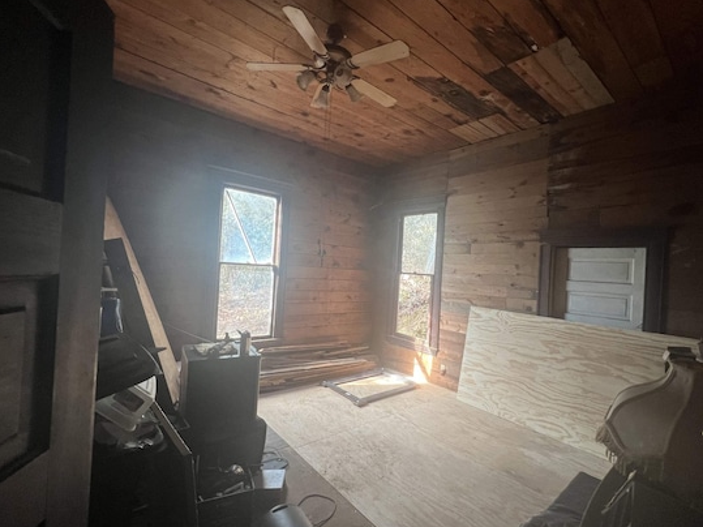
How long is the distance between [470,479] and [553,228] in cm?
232

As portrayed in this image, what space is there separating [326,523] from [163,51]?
11.0 ft

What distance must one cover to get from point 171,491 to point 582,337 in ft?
9.84

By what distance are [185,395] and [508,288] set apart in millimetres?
3034

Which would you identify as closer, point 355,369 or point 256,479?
point 256,479

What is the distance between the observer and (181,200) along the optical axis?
11.1ft

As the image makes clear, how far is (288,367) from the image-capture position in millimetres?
3880

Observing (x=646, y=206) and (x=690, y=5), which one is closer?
(x=690, y=5)

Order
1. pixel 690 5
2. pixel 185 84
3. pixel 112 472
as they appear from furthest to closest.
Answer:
pixel 185 84 → pixel 690 5 → pixel 112 472

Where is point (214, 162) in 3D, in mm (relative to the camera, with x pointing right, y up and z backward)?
(-1419, 1061, -3550)

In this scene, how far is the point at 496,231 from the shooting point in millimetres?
3497

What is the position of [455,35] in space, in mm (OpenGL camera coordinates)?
(680, 1458, -2067)

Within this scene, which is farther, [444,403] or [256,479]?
[444,403]

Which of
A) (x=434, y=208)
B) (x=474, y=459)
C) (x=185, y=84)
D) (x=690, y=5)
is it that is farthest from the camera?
(x=434, y=208)

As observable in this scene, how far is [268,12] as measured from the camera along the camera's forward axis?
6.65 feet

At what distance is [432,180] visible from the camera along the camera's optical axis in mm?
4224

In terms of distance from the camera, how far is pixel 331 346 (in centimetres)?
440

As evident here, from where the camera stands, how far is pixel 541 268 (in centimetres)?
309

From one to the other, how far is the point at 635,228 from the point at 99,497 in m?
3.67

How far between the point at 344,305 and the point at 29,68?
406cm

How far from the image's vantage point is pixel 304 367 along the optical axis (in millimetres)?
3942

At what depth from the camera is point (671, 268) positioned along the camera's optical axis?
2.36 meters

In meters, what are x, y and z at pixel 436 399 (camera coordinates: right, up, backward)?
(0.94, -1.48, -3.46)
